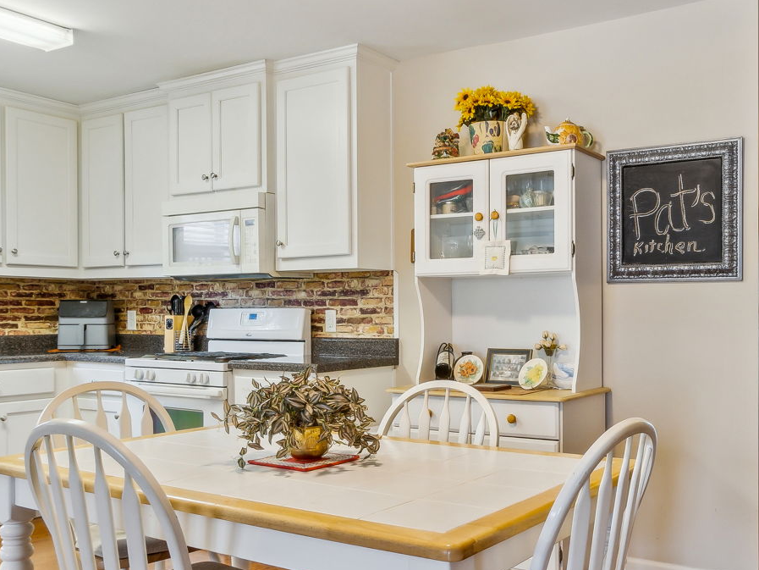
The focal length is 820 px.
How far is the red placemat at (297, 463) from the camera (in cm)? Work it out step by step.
Endpoints: (248, 465), (361, 458)
True size ~ 30.2 cm
Size in the image = sqrt((361 - 248)**2 + (465 - 458)**2) = 113 px
Depth = focal length * true size / size in the image = 820 * 30.2 / 113 = 219.2 cm
